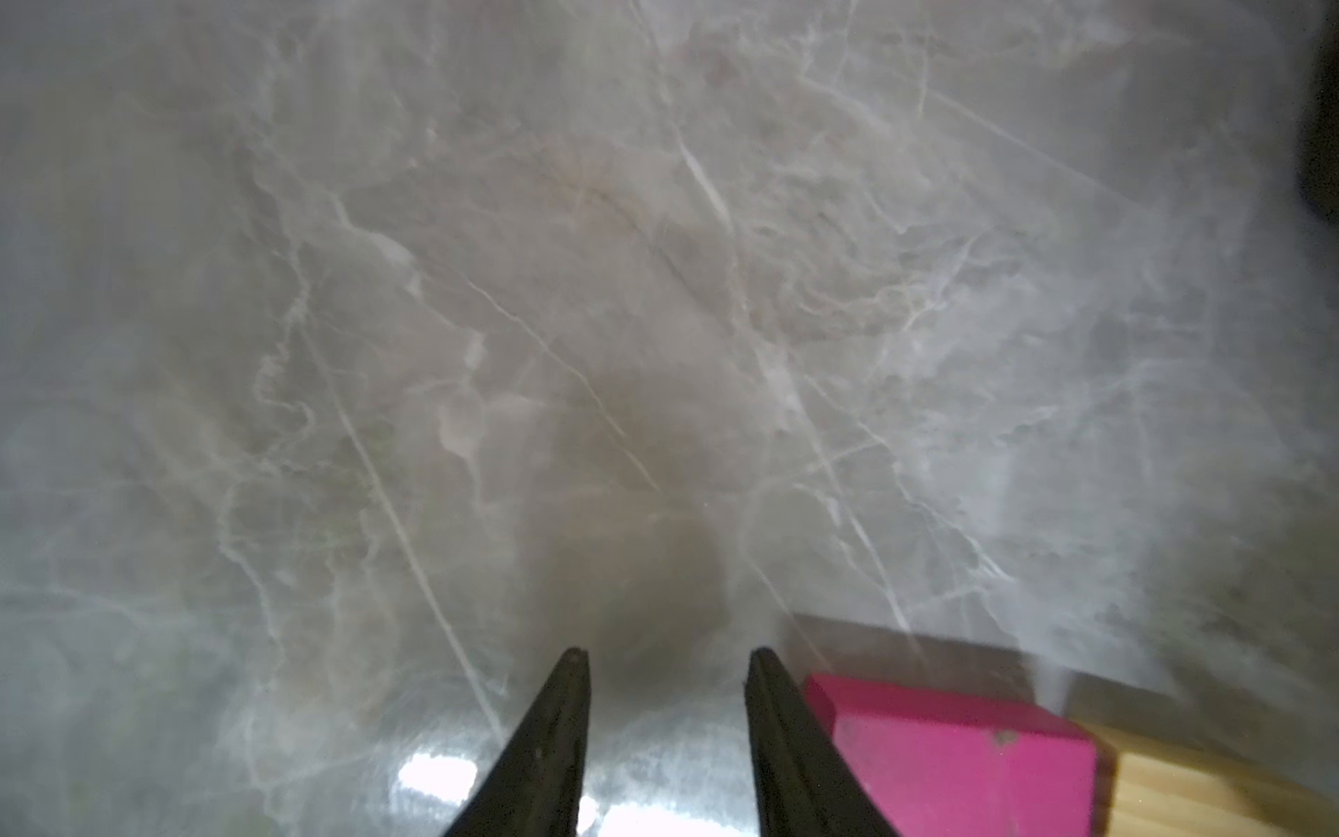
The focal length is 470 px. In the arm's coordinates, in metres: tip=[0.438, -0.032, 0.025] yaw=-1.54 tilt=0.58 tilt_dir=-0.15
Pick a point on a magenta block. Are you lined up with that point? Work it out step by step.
Magenta block: pixel (964, 765)
Where the gripper would land: (661, 656)
Offset right in the image ≈ 0.062 m
Offset up in the image ≈ -0.019 m
Image right, in the arm's axes = (cos(yaw), sin(yaw)) = (cos(-1.54), sin(-1.54)) = (0.031, -1.000)
Image up, in the arm's axes = (-sin(yaw), cos(yaw)) = (1.000, 0.031)
Move = offset right × image right + offset up × image up = 0.062 × (0.031, -1.000) + (-0.019) × (1.000, 0.031) = (-0.017, -0.063) m
Target = tip + move = (0.438, -0.032) + (-0.017, -0.063) = (0.421, -0.095) m
Distance to move = √((-0.017)² + (-0.063)²) = 0.065 m
Lined up (within 0.02 m)? 0.065 ≥ 0.02, so no
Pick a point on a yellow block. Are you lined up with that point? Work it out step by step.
Yellow block: pixel (1169, 792)
Where the gripper would land: (661, 656)
Offset right in the image ≈ 0.112 m
Offset up in the image ≈ -0.028 m
Image right, in the arm's axes = (cos(yaw), sin(yaw)) = (cos(-1.54), sin(-1.54)) = (0.031, -1.000)
Image up, in the arm's axes = (-sin(yaw), cos(yaw)) = (1.000, 0.031)
Move = offset right × image right + offset up × image up = 0.112 × (0.031, -1.000) + (-0.028) × (1.000, 0.031) = (-0.025, -0.113) m
Target = tip + move = (0.438, -0.032) + (-0.025, -0.113) = (0.413, -0.145) m
Distance to move = √((-0.025)² + (-0.113)²) = 0.116 m
Lined up (within 0.02 m)? 0.116 ≥ 0.02, so no
